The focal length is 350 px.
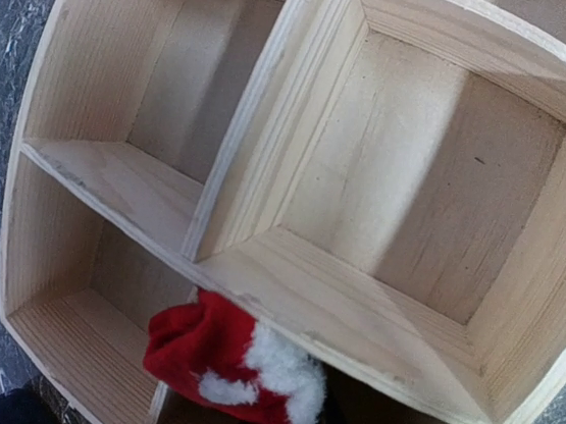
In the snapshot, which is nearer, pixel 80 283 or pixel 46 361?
pixel 46 361

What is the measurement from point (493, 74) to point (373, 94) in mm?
37

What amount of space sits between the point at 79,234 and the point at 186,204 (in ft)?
0.226

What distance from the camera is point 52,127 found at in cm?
9.7

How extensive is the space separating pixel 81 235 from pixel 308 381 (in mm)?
116

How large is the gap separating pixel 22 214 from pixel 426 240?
13.6 cm

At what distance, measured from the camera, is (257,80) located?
6.0 centimetres

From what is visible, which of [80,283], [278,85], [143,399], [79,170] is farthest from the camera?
[80,283]

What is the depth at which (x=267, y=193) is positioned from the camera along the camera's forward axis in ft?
0.296

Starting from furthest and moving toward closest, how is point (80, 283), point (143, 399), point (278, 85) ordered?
point (80, 283)
point (143, 399)
point (278, 85)

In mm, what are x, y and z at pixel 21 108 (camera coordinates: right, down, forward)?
(-83, -33, 87)

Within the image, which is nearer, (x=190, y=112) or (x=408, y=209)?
(x=408, y=209)

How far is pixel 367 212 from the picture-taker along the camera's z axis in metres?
0.107

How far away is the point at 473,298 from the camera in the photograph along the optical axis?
98mm

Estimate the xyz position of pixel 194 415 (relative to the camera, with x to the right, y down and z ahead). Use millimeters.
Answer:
(-33, 76, 113)

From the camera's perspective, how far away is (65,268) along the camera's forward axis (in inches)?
5.20

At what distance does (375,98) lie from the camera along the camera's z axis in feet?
0.334

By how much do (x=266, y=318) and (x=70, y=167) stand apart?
0.068 m

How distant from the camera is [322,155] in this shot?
10.9cm

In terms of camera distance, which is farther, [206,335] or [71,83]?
[71,83]

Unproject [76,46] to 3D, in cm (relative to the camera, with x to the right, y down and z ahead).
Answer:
(-6.6, -5.3, 9.0)

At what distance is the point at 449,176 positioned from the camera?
9.7 centimetres

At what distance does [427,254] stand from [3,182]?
0.247m
